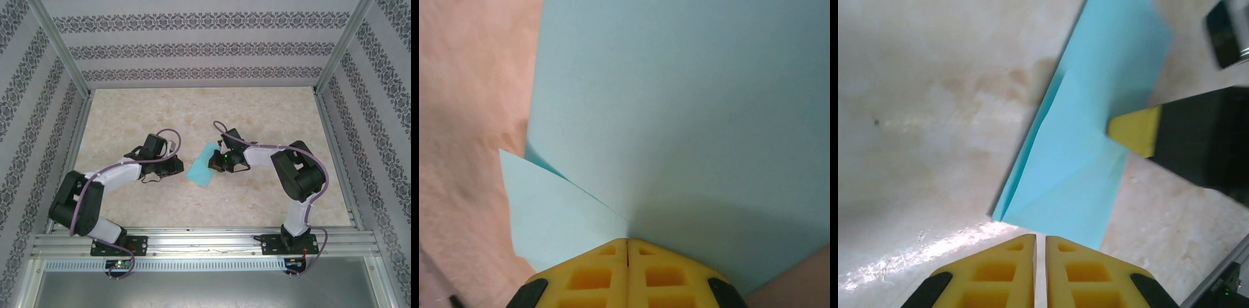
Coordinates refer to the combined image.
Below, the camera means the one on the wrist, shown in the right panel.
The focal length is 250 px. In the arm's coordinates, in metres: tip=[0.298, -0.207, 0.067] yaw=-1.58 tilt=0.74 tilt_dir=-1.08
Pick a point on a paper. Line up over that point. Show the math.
Paper: pixel (1089, 148)
Spot straight below the gripper: (978, 209)
Error right in the picture ~ 0.084 m
Error up in the picture ~ 0.029 m
Picture right, in the arm's axes = (cos(yaw), sin(yaw)) = (cos(-1.58), sin(-1.58)) = (-0.009, -1.000)
Picture up, in the arm's axes = (-sin(yaw), cos(yaw)) = (1.000, -0.009)
Move = error right * picture right + error up * picture up = 0.084 * (-0.009, -1.000) + 0.029 * (1.000, -0.009) = (0.028, -0.084) m
Goal = tip + move = (0.298, -0.207) + (0.028, -0.084) = (0.326, -0.291) m
Length of the move = sqrt(0.028**2 + (-0.084)**2) = 0.089 m
Lined up before moving (within 0.02 m)? 0.089 >= 0.02, so no
